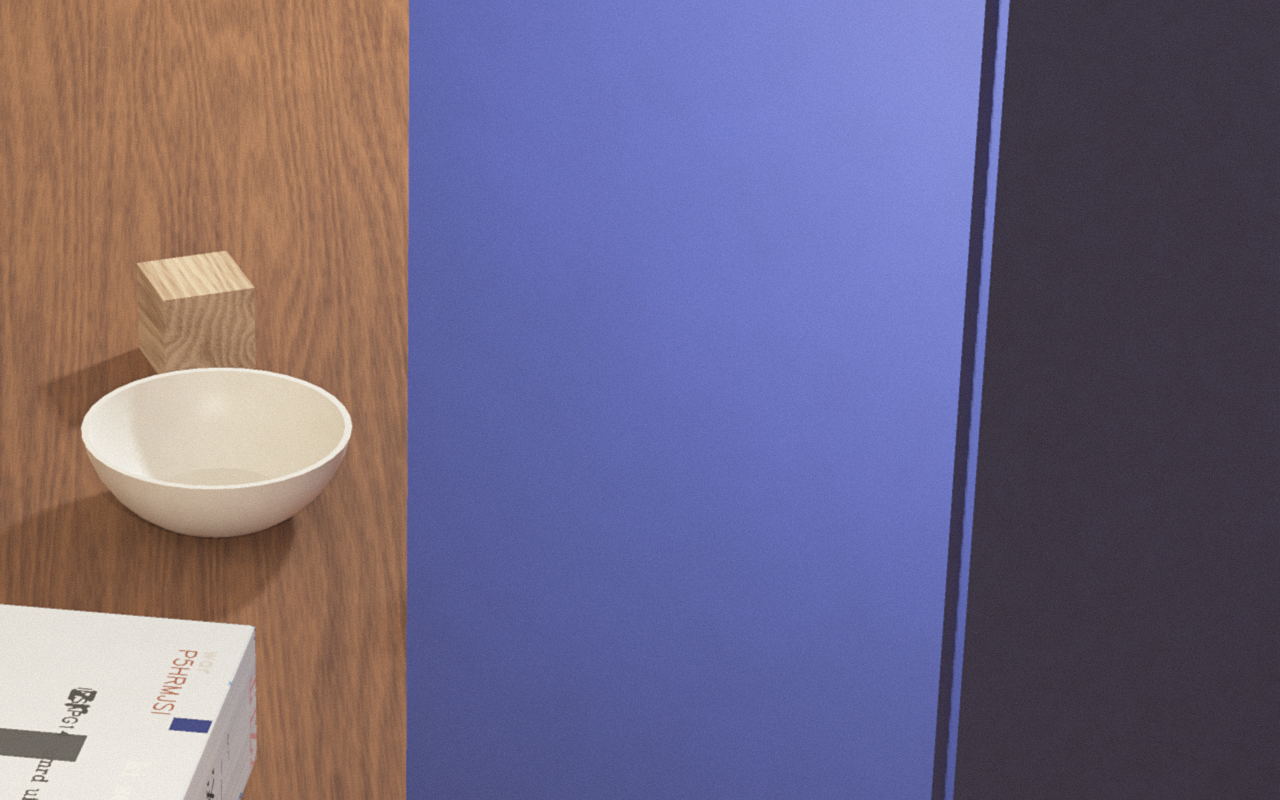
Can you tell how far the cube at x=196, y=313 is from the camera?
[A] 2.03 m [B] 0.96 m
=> A
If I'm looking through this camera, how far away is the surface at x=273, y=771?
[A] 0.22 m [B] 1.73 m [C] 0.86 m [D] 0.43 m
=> B
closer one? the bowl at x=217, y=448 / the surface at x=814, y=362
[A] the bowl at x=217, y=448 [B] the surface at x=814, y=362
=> B
